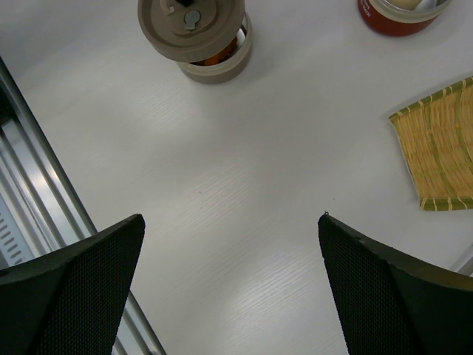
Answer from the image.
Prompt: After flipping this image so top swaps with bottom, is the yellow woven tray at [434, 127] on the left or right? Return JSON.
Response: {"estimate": "right"}

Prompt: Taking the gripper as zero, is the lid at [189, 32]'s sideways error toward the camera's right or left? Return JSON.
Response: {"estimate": "left"}

